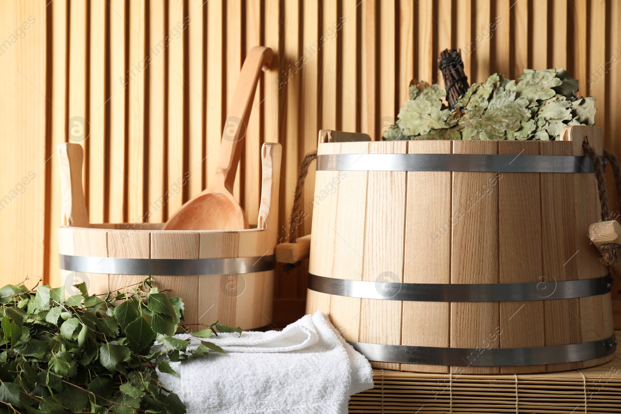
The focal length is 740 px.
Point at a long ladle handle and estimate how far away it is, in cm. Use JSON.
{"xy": [240, 114], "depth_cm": 101.3}
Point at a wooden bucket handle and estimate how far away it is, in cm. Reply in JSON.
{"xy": [270, 186], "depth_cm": 92.7}
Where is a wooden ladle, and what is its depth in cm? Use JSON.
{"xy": [231, 146], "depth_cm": 100.8}
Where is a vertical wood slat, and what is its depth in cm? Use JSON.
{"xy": [475, 254], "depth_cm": 77.3}
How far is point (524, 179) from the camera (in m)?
0.779
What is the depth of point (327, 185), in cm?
84.4
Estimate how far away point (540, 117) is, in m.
0.921
